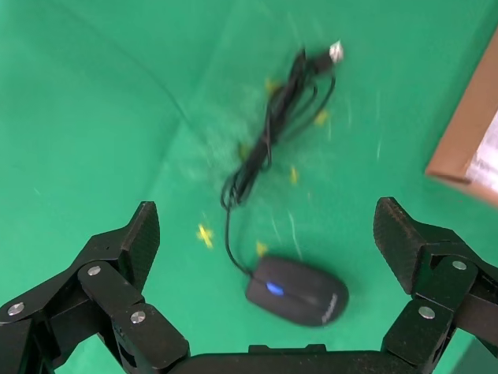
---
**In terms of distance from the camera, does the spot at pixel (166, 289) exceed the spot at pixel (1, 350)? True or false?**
True.

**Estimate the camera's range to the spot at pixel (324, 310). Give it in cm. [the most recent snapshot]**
The depth is 33.1 cm.

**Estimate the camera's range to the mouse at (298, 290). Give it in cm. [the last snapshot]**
Estimated at 32.6 cm.

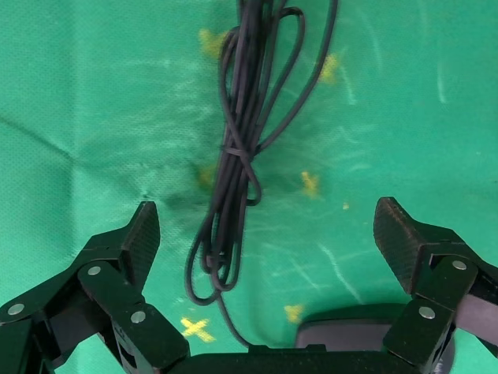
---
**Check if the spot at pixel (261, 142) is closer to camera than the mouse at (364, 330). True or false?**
True.

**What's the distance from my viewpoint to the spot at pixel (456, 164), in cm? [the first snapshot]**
The spot at pixel (456, 164) sits about 33.0 cm away.

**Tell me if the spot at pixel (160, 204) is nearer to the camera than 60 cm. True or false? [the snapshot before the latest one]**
True.

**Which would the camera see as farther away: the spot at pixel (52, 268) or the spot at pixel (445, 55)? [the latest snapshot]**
The spot at pixel (445, 55) is the farther one.

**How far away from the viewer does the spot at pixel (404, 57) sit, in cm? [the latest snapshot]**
Close to 17.6 cm.

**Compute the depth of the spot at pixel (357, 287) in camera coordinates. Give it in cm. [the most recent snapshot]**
20.6 cm, roughly.

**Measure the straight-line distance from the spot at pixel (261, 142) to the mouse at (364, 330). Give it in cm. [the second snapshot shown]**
Close to 12.3 cm.

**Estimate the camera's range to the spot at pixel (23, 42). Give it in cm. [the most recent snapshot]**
Somewhere near 12.5 cm.

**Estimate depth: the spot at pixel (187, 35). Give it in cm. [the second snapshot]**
That's 14.1 cm.

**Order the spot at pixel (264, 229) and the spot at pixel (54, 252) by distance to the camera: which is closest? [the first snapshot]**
The spot at pixel (54, 252) is nearer the lens.

